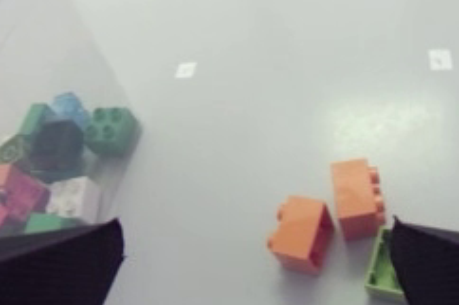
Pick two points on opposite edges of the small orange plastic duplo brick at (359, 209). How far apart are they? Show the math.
True size ≈ 3.9 cm
Edge pixels: (352, 161), (364, 236)
Apparent size = √((364 - 352)² + (236 - 161)²) = 76 px
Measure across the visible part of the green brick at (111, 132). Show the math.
True size ≈ 3.3 cm
Edge pixels: (111, 108), (111, 156)
Apparent size = 156 - 108 = 48 px
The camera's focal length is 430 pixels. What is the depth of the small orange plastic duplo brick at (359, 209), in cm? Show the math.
Distance = focal length × true size / apparent size = 430 × 3.9 / 76 = 22.1 cm
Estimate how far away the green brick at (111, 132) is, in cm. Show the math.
Distance = focal length × true size / apparent size = 430 × 3.3 / 48 = 29.6 cm
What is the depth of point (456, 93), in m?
0.253
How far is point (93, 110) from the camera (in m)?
0.264
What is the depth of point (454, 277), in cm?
7.4
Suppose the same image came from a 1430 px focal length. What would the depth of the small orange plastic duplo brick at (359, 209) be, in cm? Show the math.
Distance = focal length × true size / apparent size = 1430 × 3.9 / 76 = 73.4 cm
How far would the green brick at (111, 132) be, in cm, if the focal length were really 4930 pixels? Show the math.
Distance = focal length × true size / apparent size = 4930 × 3.3 / 48 = 338.9 cm
